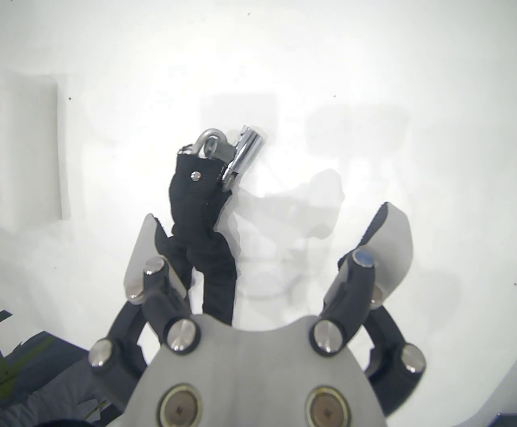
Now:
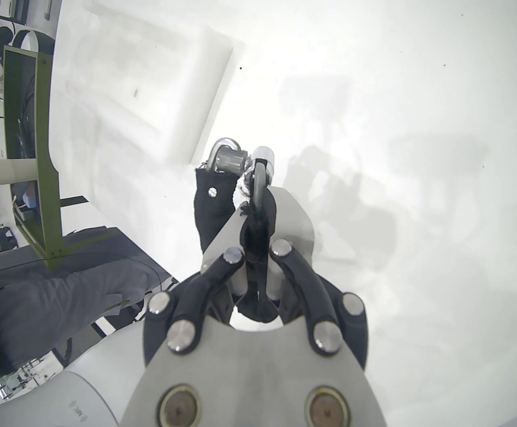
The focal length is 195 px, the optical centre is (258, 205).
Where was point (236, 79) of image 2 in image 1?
[74, 111]
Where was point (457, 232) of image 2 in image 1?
[343, 175]
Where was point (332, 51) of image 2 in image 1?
[143, 47]
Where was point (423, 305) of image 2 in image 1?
hidden
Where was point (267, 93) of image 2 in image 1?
[103, 112]
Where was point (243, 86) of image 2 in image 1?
[79, 116]
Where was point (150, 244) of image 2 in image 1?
[68, 331]
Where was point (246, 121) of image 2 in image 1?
[96, 149]
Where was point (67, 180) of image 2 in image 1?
out of view
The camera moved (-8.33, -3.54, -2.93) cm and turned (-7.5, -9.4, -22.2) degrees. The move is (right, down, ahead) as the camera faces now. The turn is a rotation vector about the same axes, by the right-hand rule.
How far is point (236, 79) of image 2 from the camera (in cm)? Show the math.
In image 1: (74, 111)
Lens distortion: too large to triangulate
Depth ≈ 22.4 cm
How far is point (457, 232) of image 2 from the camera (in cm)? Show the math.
In image 1: (343, 175)
Lens distortion: too large to triangulate
Depth ≈ 17.0 cm
